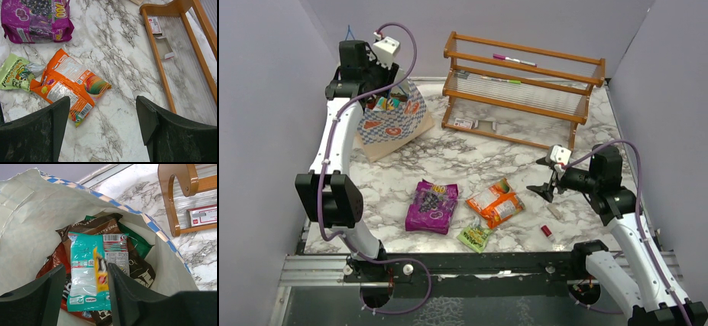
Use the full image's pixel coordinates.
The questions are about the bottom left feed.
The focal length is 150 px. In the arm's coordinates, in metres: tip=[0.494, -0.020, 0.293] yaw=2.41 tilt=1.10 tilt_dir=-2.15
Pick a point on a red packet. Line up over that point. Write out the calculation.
Red packet: at (51, 265)
Going straight down, the gripper lands at: (117, 274)
Gap right in the image ~ -0.141 m
Gap up in the image ~ 0.018 m
Image right, in the arm's axes = (cos(yaw), sin(yaw)) = (cos(2.41), sin(2.41)) = (-0.744, 0.668)
Image up, in the arm's axes = (-sin(yaw), cos(yaw)) = (-0.668, -0.744)
Move = gap right * image right + gap up * image up = -0.141 * (-0.744, 0.668) + 0.018 * (-0.668, -0.744) = (0.093, -0.108) m
New position = tip + move = (0.494, -0.020) + (0.093, -0.108) = (0.587, -0.128) m
Distance to move = sqrt(0.093**2 + (-0.108)**2) = 0.143 m
Lined up before moving (within 0.02 m)? 0.143 >= 0.02, so no
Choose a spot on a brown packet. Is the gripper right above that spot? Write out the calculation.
Brown packet: at (96, 226)
Going straight down, the gripper lands at: (117, 274)
Gap right in the image ~ -0.036 m
Gap up in the image ~ 0.105 m
Image right, in the arm's axes = (cos(yaw), sin(yaw)) = (cos(2.41), sin(2.41)) = (-0.744, 0.668)
Image up, in the arm's axes = (-sin(yaw), cos(yaw)) = (-0.668, -0.744)
Move = gap right * image right + gap up * image up = -0.036 * (-0.744, 0.668) + 0.105 * (-0.668, -0.744) = (-0.043, -0.102) m
New position = tip + move = (0.494, -0.020) + (-0.043, -0.102) = (0.451, -0.122) m
Distance to move = sqrt((-0.043)**2 + (-0.102)**2) = 0.111 m
Lined up (within 0.02 m)? 0.111 >= 0.02, so no
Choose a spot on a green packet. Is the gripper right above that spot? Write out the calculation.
Green packet: at (135, 243)
Going straight down, the gripper lands at: (117, 274)
Gap right in the image ~ 0.048 m
Gap up in the image ~ 0.072 m
Image right, in the arm's axes = (cos(yaw), sin(yaw)) = (cos(2.41), sin(2.41)) = (-0.744, 0.668)
Image up, in the arm's axes = (-sin(yaw), cos(yaw)) = (-0.668, -0.744)
Move = gap right * image right + gap up * image up = 0.048 * (-0.744, 0.668) + 0.072 * (-0.668, -0.744) = (-0.084, -0.022) m
New position = tip + move = (0.494, -0.020) + (-0.084, -0.022) = (0.410, -0.042) m
Distance to move = sqrt((-0.084)**2 + (-0.022)**2) = 0.087 m
Lined up (within 0.02 m)? 0.087 >= 0.02, so no
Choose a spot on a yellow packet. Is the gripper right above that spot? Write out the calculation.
Yellow packet: at (100, 273)
Going straight down, the gripper lands at: (117, 274)
Gap right in the image ~ -0.023 m
Gap up in the image ~ -0.002 m
Image right, in the arm's axes = (cos(yaw), sin(yaw)) = (cos(2.41), sin(2.41)) = (-0.744, 0.668)
Image up, in the arm's axes = (-sin(yaw), cos(yaw)) = (-0.668, -0.744)
Move = gap right * image right + gap up * image up = -0.023 * (-0.744, 0.668) + (-0.002) * (-0.668, -0.744) = (0.018, -0.014) m
New position = tip + move = (0.494, -0.020) + (0.018, -0.014) = (0.512, -0.034) m
Distance to move = sqrt(0.018**2 + (-0.014)**2) = 0.023 m
Lined up (within 0.02 m)? 0.023 >= 0.02, so no
